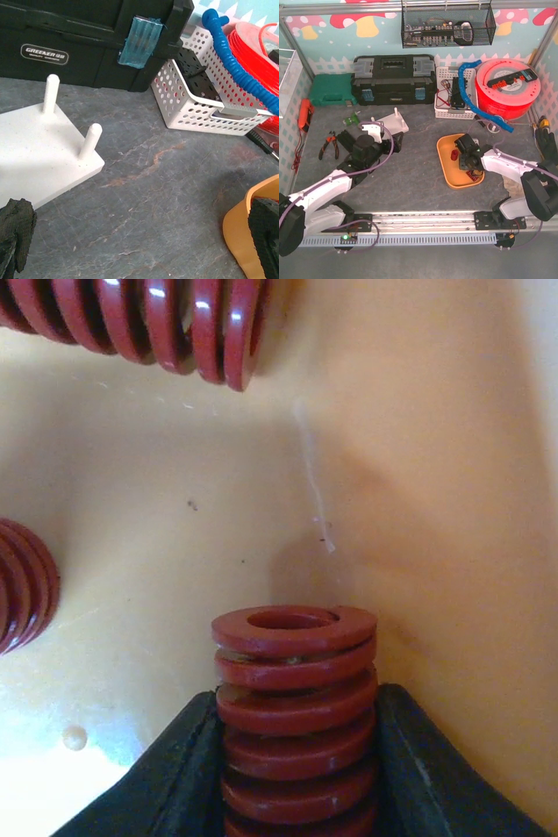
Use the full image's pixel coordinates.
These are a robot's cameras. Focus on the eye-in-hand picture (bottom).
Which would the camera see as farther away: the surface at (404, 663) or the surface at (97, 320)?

The surface at (404, 663).

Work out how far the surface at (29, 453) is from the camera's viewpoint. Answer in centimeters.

Approximately 9.6 cm.

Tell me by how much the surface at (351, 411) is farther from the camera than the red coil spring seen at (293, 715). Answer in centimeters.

Approximately 2.4 cm.

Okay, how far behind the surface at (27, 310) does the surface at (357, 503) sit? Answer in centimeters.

Approximately 2.7 cm.

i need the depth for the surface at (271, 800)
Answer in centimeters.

Approximately 7.3 cm.

